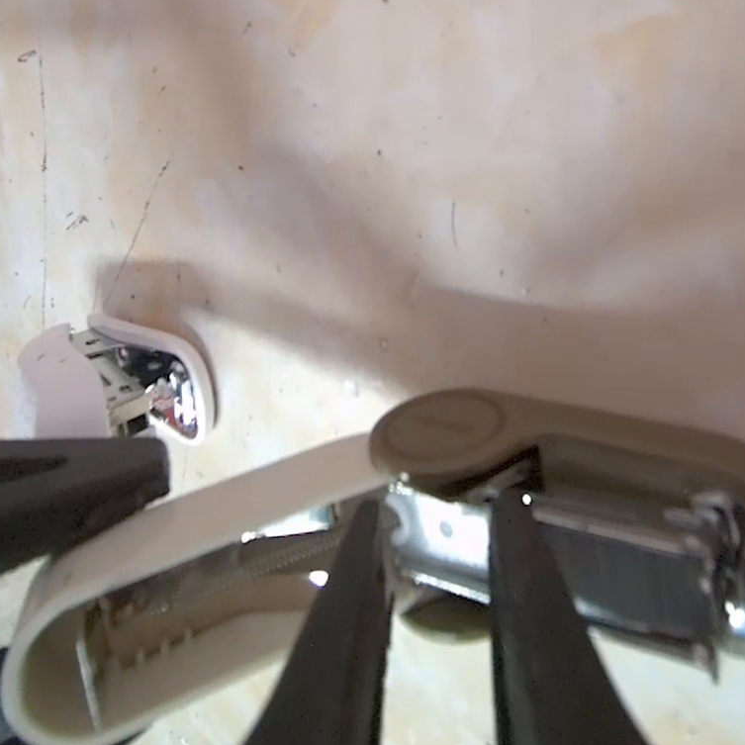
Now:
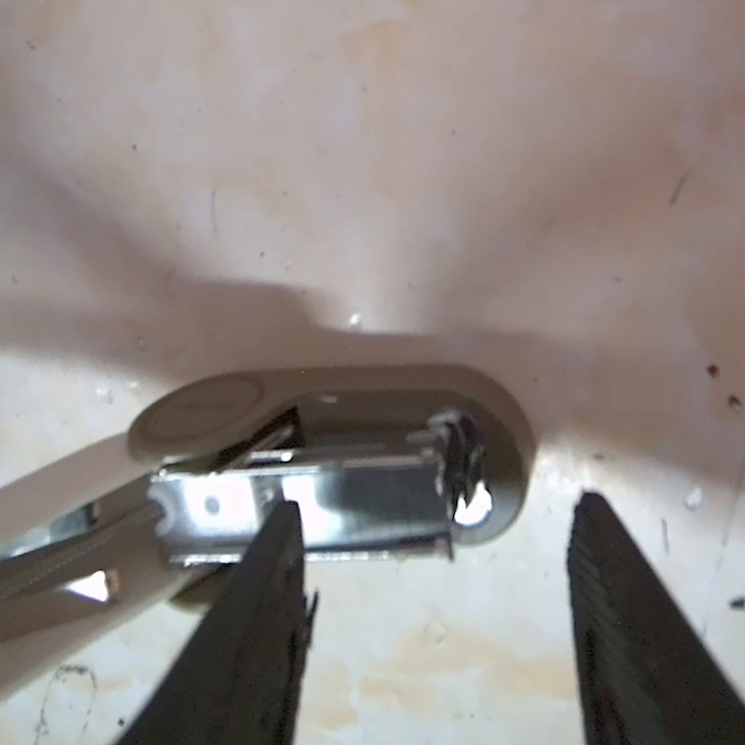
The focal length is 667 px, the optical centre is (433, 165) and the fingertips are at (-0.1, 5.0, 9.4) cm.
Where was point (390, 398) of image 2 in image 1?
[646, 459]
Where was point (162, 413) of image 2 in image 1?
[402, 422]
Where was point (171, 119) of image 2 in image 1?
[414, 126]
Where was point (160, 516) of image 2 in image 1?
[396, 526]
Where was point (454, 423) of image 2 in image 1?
[724, 508]
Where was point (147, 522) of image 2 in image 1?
[384, 529]
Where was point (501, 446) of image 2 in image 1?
out of view
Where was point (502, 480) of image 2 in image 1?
out of view
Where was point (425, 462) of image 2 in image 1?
[687, 553]
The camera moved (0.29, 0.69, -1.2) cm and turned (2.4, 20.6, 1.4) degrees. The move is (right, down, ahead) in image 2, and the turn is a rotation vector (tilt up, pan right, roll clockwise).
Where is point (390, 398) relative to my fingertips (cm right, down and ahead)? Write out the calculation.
Same point in image 1: (646, 459)
Lens distortion: small
Without the rotation = (646, 459) rotated by (-2.4, -20.6, -1.4) degrees = (408, 476)
Parallax in y = 476 − 398 = 78 px
Pixels from centre = 476 − 165 = 311 px
Depth = (focal length × move down − pixels from centre × move ahead) / parallax = (667 × 0.69 − 311 × (-1.2)) / 78 = (460.23 − (-373.2)) / 78 = 833.43 / 78 = 10.7 cm
Right of the camera ≈ -0.7 cm
Down from the camera ≈ 3.5 cm
From the fingertips = (right, down, depth) − fingertips = (-0.7, 3.5, 10.7) − (-0.1, 5.0, 9.4) = (-0.6, -1.5, 1.3) cm
Between the fingers? no
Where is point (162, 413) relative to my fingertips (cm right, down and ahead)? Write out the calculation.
Same point in image 1: (402, 422)
Lens distortion: small
Without the rotation = (402, 422) rotated by (-2.4, -20.6, -1.4) degrees = (151, 483)
Parallax in y = 483 − 413 = 70 px
Pixels from centre = 483 − 165 = 318 px
Depth = (focal length × move down − pixels from centre × move ahead) / parallax = (667 × 0.69 − 318 × (-1.2)) / 70 = (460.23 − (-381.6)) / 70 = 841.83 / 70 = 12.0 cm
Right of the camera ≈ -4.9 cm
Down from the camera ≈ 4.2 cm
From the fingertips = (right, down, depth) − fingertips = (-4.9, 4.2, 12.0) − (-0.1, 5.0, 9.4) = (-4.8, -0.8, 2.6) cm
Between the fingers? no
